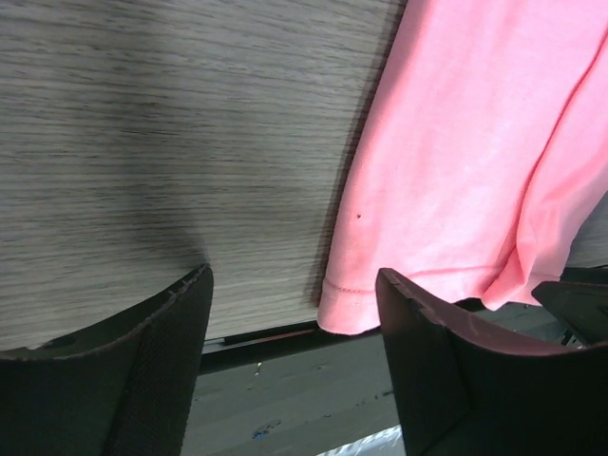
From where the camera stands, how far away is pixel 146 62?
10.7 cm

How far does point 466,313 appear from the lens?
0.316ft

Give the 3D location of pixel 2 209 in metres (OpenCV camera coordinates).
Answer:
(-0.089, -0.006, 0.108)

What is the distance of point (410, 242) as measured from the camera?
19.6cm

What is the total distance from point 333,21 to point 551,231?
0.202 metres

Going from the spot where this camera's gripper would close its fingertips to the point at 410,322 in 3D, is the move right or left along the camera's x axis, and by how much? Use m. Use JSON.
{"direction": "right", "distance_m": 0.033}

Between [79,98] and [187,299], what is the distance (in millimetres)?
65

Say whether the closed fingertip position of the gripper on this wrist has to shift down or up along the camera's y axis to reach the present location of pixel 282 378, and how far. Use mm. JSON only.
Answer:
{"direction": "down", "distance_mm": 62}

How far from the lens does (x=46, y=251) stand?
119 millimetres

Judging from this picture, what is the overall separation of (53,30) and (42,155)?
0.034 m

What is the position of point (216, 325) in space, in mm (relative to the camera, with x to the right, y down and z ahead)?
(-39, 42, 165)

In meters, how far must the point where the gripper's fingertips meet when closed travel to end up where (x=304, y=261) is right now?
0.021

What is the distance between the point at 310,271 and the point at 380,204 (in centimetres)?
4.5

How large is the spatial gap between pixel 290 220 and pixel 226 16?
0.253 ft

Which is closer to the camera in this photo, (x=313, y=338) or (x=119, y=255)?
(x=119, y=255)

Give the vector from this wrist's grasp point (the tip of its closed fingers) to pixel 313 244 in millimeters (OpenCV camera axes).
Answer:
(7, -12, 19)

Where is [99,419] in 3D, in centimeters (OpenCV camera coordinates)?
(-3.5, 3.3, 6.4)

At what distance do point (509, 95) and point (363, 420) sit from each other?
226 mm

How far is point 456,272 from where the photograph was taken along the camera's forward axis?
229mm

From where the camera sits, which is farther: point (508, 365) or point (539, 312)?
point (539, 312)

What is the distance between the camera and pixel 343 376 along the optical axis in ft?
0.742

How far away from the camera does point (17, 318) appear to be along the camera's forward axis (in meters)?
0.125

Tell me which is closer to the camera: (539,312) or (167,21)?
(167,21)

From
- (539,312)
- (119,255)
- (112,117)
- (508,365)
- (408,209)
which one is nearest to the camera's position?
(508,365)

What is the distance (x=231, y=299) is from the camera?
0.162 m

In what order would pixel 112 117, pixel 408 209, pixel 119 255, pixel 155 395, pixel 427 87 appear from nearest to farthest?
1. pixel 155 395
2. pixel 112 117
3. pixel 119 255
4. pixel 427 87
5. pixel 408 209

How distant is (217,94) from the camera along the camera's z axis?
11.9 centimetres
